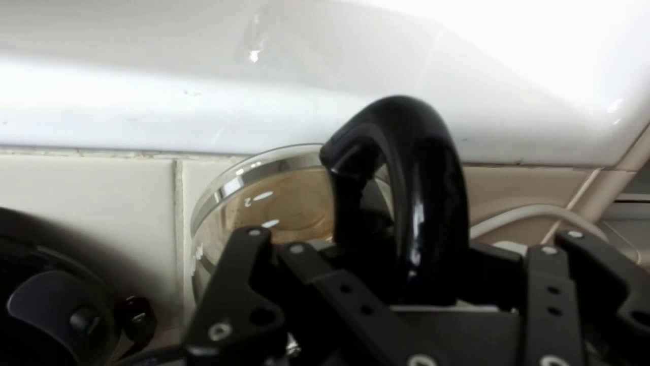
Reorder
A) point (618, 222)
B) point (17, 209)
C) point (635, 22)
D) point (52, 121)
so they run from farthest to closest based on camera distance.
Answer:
1. point (618, 222)
2. point (635, 22)
3. point (17, 209)
4. point (52, 121)

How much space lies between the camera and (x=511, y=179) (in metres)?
0.278

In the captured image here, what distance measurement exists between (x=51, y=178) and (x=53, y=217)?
0.085 feet

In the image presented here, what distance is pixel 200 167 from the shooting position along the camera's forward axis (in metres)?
0.205

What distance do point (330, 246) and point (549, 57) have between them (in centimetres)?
27.1

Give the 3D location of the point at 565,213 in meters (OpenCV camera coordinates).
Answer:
(0.197, 0.023, 0.310)

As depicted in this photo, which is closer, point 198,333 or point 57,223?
point 198,333

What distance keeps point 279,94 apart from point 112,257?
5.60 inches

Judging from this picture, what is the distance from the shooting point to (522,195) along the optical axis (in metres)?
0.292

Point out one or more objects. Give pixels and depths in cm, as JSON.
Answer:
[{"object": "black handle", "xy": [431, 204], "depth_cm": 10.6}]

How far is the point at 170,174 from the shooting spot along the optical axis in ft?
0.666

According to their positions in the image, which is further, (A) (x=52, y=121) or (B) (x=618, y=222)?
(B) (x=618, y=222)

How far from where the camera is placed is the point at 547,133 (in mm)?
258

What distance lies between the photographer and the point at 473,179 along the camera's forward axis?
26.7cm

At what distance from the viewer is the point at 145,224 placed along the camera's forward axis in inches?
8.58

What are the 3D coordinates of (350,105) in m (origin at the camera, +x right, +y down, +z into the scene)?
(0.013, -0.045, 0.211)

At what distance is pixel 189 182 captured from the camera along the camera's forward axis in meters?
0.209

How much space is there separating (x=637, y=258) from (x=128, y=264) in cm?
48.8
